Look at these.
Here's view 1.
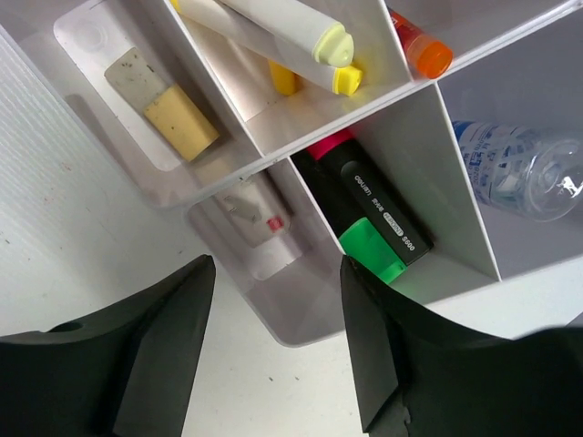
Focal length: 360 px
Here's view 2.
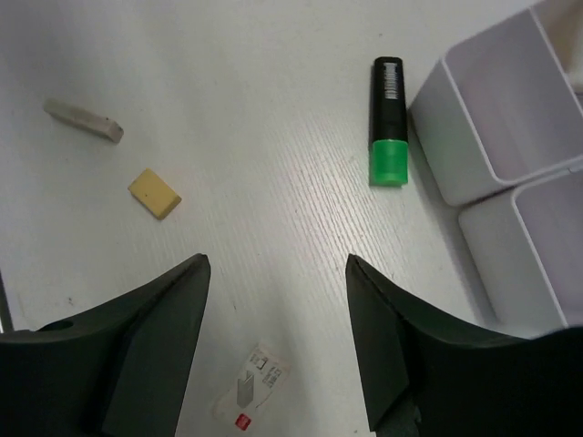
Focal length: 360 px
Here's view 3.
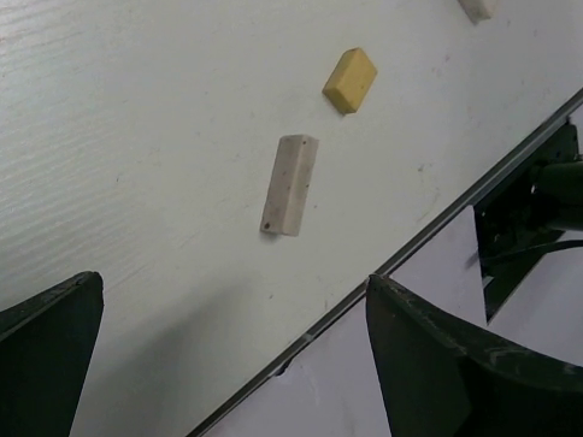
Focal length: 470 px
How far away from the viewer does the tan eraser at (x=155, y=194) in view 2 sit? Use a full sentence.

The tan eraser at (x=155, y=194) in view 2 has a depth from the camera of 10.3 in.

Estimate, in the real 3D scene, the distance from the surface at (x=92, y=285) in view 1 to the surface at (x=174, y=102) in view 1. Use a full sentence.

Going straight from the surface at (x=92, y=285) in view 1 to the surface at (x=174, y=102) in view 1 covers 4.8 in.

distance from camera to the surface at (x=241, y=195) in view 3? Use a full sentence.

The surface at (x=241, y=195) in view 3 is at a depth of 9.9 in.

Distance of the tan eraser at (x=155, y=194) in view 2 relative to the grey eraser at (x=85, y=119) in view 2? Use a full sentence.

The distance of the grey eraser at (x=85, y=119) in view 2 from the tan eraser at (x=155, y=194) in view 2 is about 3.0 in.

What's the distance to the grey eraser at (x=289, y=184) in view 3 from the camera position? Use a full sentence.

The scene depth at the grey eraser at (x=289, y=184) in view 3 is 9.9 in.

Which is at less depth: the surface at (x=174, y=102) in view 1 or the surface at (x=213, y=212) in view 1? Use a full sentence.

Measured from the camera, the closer of the surface at (x=174, y=102) in view 1 and the surface at (x=213, y=212) in view 1 is the surface at (x=174, y=102) in view 1.

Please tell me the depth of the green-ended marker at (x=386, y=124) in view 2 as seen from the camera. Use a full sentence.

The range from the camera to the green-ended marker at (x=386, y=124) in view 2 is 10.7 in.

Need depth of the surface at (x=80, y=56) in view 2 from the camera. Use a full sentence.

The picture puts the surface at (x=80, y=56) in view 2 at a depth of 11.4 in.

